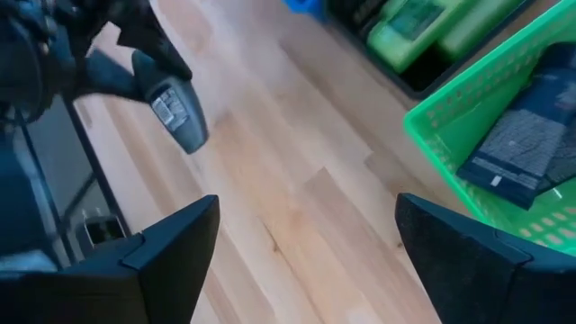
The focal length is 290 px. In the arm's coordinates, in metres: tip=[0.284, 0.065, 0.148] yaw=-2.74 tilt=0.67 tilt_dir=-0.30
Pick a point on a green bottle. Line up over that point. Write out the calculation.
Green bottle: pixel (471, 34)
Going straight down, the gripper lands at: (397, 192)
Error right in the image: about 0.056 m
Error up in the image: about 0.111 m
Image right, in the arm's axes = (cos(yaw), sin(yaw)) = (cos(-2.74), sin(-2.74)) = (-0.920, -0.391)
Image up, in the arm's axes = (-sin(yaw), cos(yaw)) = (0.391, -0.920)
Move = error right * image right + error up * image up = 0.056 * (-0.920, -0.391) + 0.111 * (0.391, -0.920) = (-0.008, -0.124) m
Goal = tip + move = (0.284, 0.065) + (-0.008, -0.124) = (0.276, -0.059) m
Distance to move = sqrt((-0.008)^2 + (-0.124)^2) = 0.124 m
Lined up already (within 0.02 m)? 0.124 >= 0.02, so no
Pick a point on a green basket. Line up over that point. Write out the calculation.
Green basket: pixel (448, 122)
Going straight down, the gripper lands at: (397, 192)
Error right in the image: about 0.039 m
Error up in the image: about 0.054 m
Image right, in the arm's axes = (cos(yaw), sin(yaw)) = (cos(-2.74), sin(-2.74)) = (-0.920, -0.391)
Image up, in the arm's axes = (-sin(yaw), cos(yaw)) = (0.391, -0.920)
Move = error right * image right + error up * image up = 0.039 * (-0.920, -0.391) + 0.054 * (0.391, -0.920) = (-0.015, -0.065) m
Goal = tip + move = (0.284, 0.065) + (-0.015, -0.065) = (0.269, 0.000) m
Distance to move = sqrt((-0.015)^2 + (-0.065)^2) = 0.067 m
Lined up already (within 0.02 m)? 0.067 >= 0.02, so no
